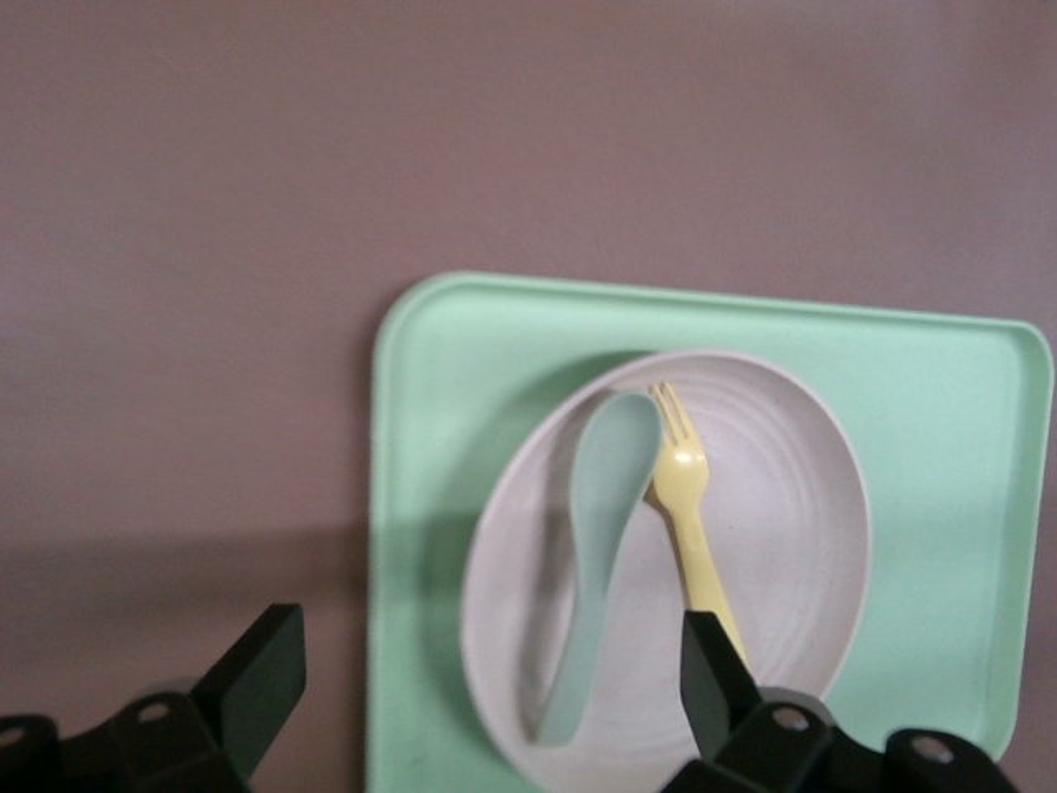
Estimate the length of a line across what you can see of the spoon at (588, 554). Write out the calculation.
True span ≈ 14.6 cm
Edge pixels: (538, 742), (633, 391)
Span in pixels = √((633 − 538)² + (742 − 391)²) = 364 px
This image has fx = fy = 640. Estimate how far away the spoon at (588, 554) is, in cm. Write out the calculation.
Depth = focal length × true span ÷ span in pixels = 640 × 14.6 ÷ 364 = 25.7 cm
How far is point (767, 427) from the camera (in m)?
0.29
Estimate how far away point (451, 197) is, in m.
0.24
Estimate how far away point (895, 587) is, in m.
0.35
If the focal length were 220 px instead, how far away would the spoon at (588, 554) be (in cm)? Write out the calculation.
Depth = focal length × true span ÷ span in pixels = 220 × 14.6 ÷ 364 = 8.8 cm
